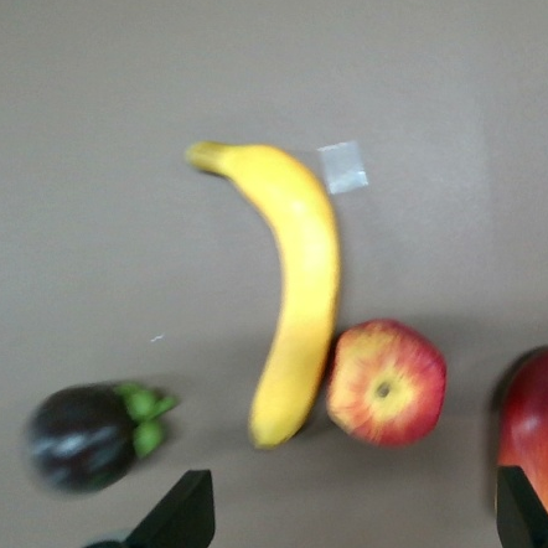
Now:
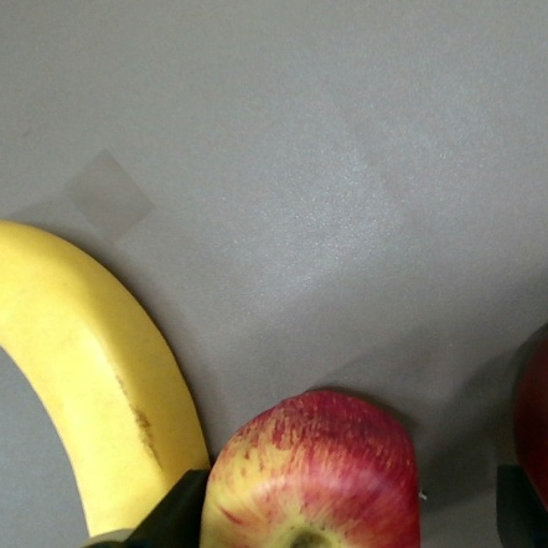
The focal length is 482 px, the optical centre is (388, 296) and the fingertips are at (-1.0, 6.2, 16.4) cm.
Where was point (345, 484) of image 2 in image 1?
[417, 357]
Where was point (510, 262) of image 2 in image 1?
[537, 306]
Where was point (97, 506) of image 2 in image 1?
[292, 329]
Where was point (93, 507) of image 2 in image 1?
[288, 330]
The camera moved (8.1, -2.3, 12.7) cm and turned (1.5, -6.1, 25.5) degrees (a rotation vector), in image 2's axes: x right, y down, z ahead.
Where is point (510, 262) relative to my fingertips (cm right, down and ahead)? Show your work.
Match in image 1: (537, 306)
Lens distortion: small
With the camera's turn undone = (537, 306) rotated by (-1.5, 6.1, -25.5) degrees = (586, 240)
Shift in x = 586 - 510 = 76 px
Pixels from centre = 586 - 388 = 198 px
Depth = (focal length · move right - pixels from centre · move ahead) / shift = (482 · 8.1 - 198 · 12.7) / 76 = (3904.2 - 2514.6) / 76 = 1389.6 / 76 = 18.3 cm
Right of the camera = (x - centre x) · depth / focal length = (510 - 388) · 18.3 / 482 = 4.6 cm
Down from the camera = (y - centre y) · depth / focal length = (262 - 296) · 18.3 / 482 = -1.3 cm
From the fingertips = (right, down, depth) - fingertips = (4.6, -1.3, 18.3) - (-1.0, 6.2, 16.4) = (5.6, -7.5, 1.9) cm
If I closed now, would that point be between the fingertips? no
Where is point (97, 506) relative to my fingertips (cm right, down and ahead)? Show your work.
Match in image 1: (292, 329)
Lens distortion: small
With the camera's turn undone = (292, 329) rotated by (-1.5, 6.1, -25.5) degrees = (369, 367)
Shift in x = 369 - 97 = 272 px
Pixels from centre = 369 - 388 = -19 px
Depth = (focal length · move right - pixels from centre · move ahead) / shift = (482 · 8.1 - (-19) · 12.7) / 272 = (3904.2 - (-241.3)) / 272 = 4145.5 / 272 = 15.2 cm
Right of the camera = (x - centre x) · depth / focal length = (97 - 388) · 15.2 / 482 = -9.2 cm
Down from the camera = (y - centre y) · depth / focal length = (506 - 296) · 15.2 / 482 = 6.6 cm
From the fingertips = (right, down, depth) - fingertips = (-9.2, 6.6, 15.2) - (-1.0, 6.2, 16.4) = (-8.2, 0.4, -1.2) cm
If I closed now, would that point be between the fingertips? no
